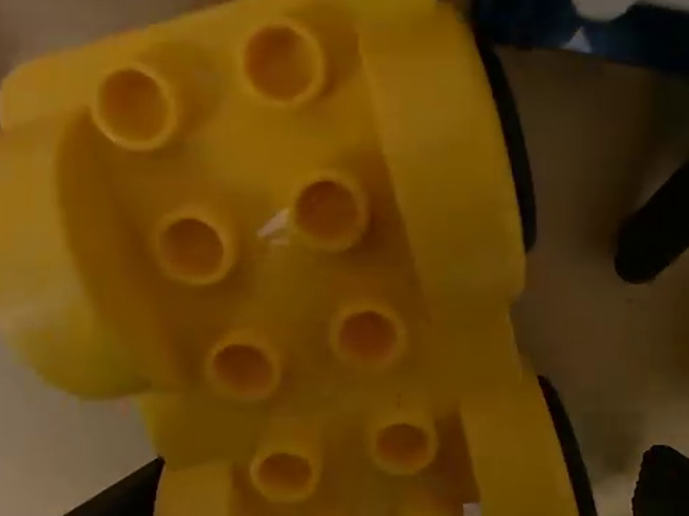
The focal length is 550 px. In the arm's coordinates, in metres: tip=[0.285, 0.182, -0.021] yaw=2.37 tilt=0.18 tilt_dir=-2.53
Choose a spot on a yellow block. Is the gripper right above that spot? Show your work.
Yellow block: at (240, 211)
Spot straight below the gripper: (417, 480)
Error right in the image ≈ -0.020 m
Error up in the image ≈ 0.050 m
Image right, in the arm's axes = (cos(yaw), sin(yaw)) = (cos(2.37), sin(2.37)) = (-0.717, 0.697)
Image up, in the arm's axes = (-sin(yaw), cos(yaw)) = (-0.697, -0.717)
Move = error right · image right + error up · image up = -0.020 · (-0.717, 0.697) + 0.050 · (-0.697, -0.717) = (-0.021, -0.050) m
Target = tip + move = (0.285, 0.182) + (-0.021, -0.050) = (0.264, 0.132) m
Distance to move = √((-0.021)² + (-0.050)²) = 0.054 m
Lined up (within 0.02 m)? 0.054 ≥ 0.02, so no
